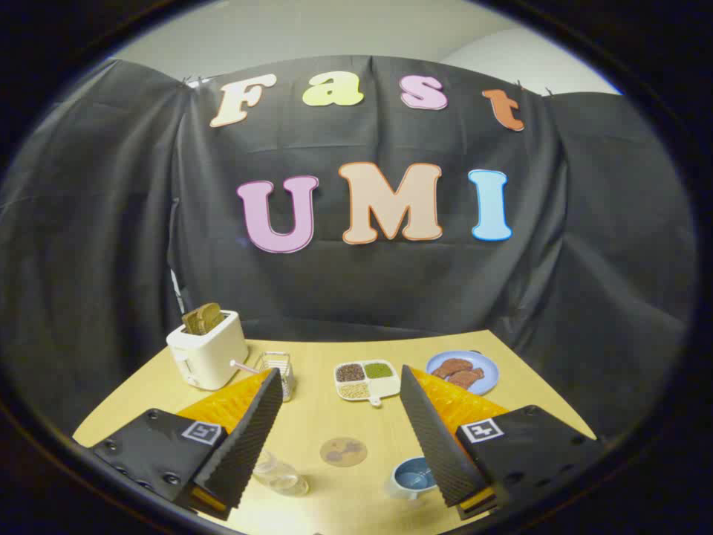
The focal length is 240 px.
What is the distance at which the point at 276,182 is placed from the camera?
0.759 m

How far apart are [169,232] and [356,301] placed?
2.598 feet

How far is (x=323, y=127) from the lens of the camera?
28.37 inches

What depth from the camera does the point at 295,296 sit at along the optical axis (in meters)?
0.841

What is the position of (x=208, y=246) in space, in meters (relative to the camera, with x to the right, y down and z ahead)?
(-0.552, -0.097, 0.788)

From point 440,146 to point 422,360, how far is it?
806 mm

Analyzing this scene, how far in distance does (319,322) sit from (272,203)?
51.1cm

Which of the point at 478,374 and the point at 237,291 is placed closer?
the point at 478,374

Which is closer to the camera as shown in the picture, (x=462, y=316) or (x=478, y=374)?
(x=478, y=374)

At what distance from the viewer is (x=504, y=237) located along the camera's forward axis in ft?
2.615

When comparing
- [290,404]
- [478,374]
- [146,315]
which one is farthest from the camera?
[146,315]

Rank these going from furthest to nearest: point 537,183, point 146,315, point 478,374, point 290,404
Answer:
point 537,183
point 146,315
point 478,374
point 290,404

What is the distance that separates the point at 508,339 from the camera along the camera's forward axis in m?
0.830

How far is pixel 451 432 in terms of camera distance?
0.068m

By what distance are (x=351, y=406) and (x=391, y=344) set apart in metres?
0.287

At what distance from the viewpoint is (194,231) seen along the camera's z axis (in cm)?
76.7

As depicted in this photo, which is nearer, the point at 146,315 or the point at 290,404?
the point at 290,404

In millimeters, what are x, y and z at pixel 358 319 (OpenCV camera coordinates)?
(7, 212, 857)

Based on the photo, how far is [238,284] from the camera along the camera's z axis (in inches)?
32.40

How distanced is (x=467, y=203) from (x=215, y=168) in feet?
3.092

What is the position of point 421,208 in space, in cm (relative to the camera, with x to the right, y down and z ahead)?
(22.0, -23.0, 78.4)

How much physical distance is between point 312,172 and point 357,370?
0.703 metres

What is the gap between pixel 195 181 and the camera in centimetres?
73.8
